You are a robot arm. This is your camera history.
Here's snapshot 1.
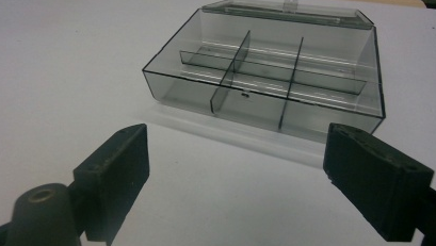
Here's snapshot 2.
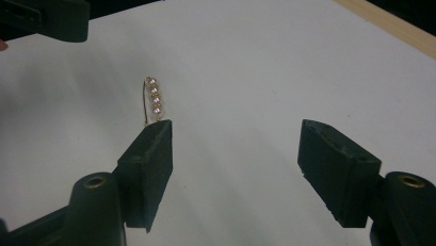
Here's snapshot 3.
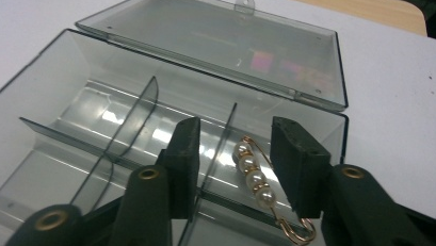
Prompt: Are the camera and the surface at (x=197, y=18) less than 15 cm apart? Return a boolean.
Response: False

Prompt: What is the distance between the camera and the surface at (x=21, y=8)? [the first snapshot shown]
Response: 44.8 cm.

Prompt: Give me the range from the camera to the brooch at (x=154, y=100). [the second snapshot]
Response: 24.7 cm.

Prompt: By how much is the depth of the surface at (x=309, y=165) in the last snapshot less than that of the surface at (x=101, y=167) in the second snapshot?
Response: 13.0 cm.

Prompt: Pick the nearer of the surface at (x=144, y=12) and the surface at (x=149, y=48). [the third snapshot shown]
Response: The surface at (x=149, y=48).

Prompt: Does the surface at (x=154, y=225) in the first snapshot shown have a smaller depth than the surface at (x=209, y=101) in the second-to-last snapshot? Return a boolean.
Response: True

